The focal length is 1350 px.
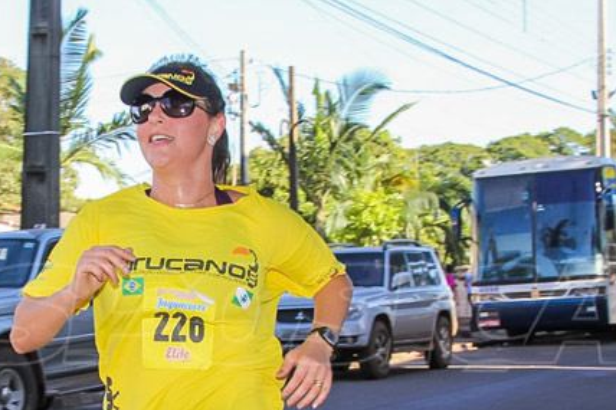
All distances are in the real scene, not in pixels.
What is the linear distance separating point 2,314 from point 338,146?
67.4 feet

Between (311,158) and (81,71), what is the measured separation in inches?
437

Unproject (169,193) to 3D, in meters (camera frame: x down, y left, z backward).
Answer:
(-0.03, 0.35, -3.42)

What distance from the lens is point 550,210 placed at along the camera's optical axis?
26.6 meters

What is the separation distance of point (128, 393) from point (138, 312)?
0.65ft

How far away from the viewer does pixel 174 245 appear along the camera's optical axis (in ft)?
10.8

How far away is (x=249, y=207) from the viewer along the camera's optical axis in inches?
138

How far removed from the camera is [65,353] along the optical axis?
12.4 metres

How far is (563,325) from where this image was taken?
87.5 feet

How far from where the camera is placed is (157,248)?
3267 mm

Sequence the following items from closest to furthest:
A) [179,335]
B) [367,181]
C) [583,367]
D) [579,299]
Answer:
[179,335] < [583,367] < [579,299] < [367,181]

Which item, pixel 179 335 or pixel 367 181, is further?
pixel 367 181

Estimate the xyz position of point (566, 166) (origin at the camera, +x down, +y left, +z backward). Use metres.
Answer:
(-0.73, -4.99, -26.80)

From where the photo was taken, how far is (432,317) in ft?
65.4

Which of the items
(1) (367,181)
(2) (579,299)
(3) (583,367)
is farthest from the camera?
(1) (367,181)

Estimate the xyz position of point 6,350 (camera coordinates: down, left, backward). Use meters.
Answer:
(1.27, 2.63, -11.56)

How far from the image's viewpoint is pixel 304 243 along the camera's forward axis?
3534 millimetres

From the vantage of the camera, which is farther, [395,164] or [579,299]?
[395,164]

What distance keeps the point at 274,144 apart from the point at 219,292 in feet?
93.6

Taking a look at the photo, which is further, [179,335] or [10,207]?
[10,207]

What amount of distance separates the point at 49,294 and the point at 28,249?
963 centimetres

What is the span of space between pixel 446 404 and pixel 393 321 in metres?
4.41

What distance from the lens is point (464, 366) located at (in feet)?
68.7
